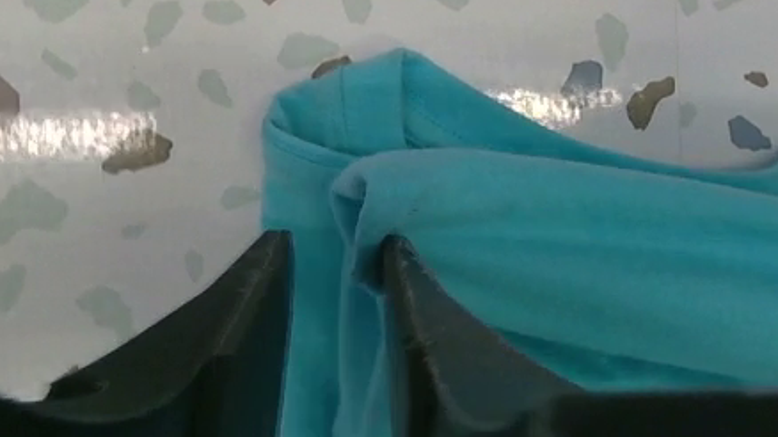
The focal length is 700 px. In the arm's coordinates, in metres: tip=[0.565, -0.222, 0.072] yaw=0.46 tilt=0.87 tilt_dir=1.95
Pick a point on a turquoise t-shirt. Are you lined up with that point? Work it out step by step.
Turquoise t-shirt: pixel (633, 272)
Going straight down, the gripper lands at: (328, 229)
Gap right in the picture ≈ 0.067 m
Gap up in the picture ≈ -0.007 m
Picture right, in the arm's axes = (cos(yaw), sin(yaw)) = (cos(0.46), sin(0.46)) = (0.896, 0.444)
Picture up, in the arm's axes = (-sin(yaw), cos(yaw)) = (-0.444, 0.896)
Move = gap right × picture right + gap up × picture up = 0.067 × (0.896, 0.444) + (-0.007) × (-0.444, 0.896) = (0.063, 0.023) m
Goal = tip + move = (0.565, -0.222) + (0.063, 0.023) = (0.628, -0.199) m
Distance to move = √(0.063² + 0.023²) = 0.067 m
Lined up (within 0.02 m)? 0.067 ≥ 0.02, so no
